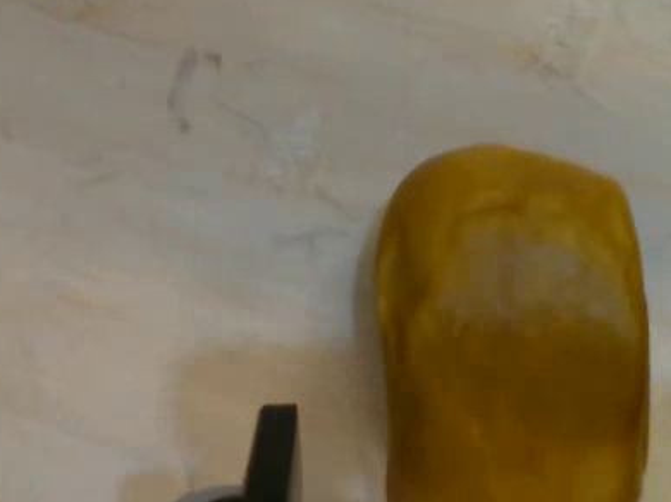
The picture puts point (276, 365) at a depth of 26.5 cm.
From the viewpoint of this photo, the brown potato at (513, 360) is 20.5 cm away.
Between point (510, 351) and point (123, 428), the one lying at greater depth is point (123, 428).
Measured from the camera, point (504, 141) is 26.6 cm away.
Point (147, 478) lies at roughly 26.4 cm from the camera.
